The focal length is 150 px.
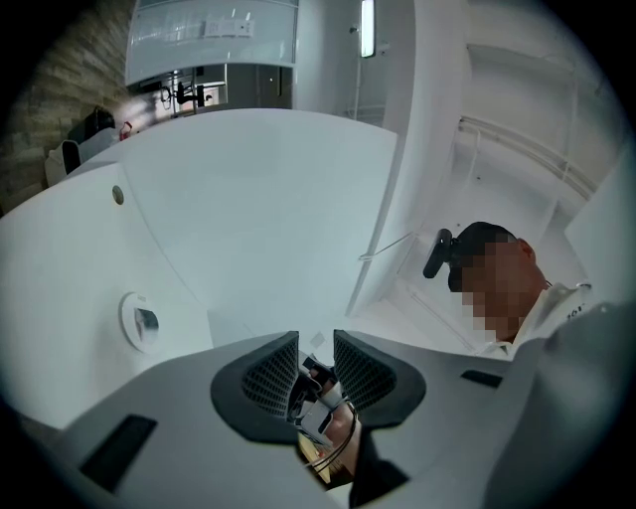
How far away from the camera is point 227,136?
385 mm

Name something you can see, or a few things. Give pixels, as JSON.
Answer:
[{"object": "plate", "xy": [130, 334]}]

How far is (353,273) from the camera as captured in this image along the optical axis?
1497 mm

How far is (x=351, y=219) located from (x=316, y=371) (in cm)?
93.5

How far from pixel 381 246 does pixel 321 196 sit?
89.6 centimetres

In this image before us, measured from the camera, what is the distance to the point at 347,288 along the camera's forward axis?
1.617m

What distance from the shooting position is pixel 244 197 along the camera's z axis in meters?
0.544

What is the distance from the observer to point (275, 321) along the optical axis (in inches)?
46.02

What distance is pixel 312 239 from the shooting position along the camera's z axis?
35.25 inches

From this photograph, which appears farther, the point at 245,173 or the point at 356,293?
the point at 356,293

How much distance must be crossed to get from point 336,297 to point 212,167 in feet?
4.978

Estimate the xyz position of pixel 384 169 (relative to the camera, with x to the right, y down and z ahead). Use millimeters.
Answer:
(462, -593, 911)

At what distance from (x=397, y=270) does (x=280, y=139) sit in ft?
7.548

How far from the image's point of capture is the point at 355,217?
1.015 meters

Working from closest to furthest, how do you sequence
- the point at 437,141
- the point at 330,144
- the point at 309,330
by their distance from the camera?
the point at 330,144 < the point at 437,141 < the point at 309,330

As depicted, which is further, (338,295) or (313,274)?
(338,295)

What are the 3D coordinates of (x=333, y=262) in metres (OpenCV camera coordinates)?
(0.124, 0.065, 1.169)

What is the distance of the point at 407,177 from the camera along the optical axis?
1.056 meters
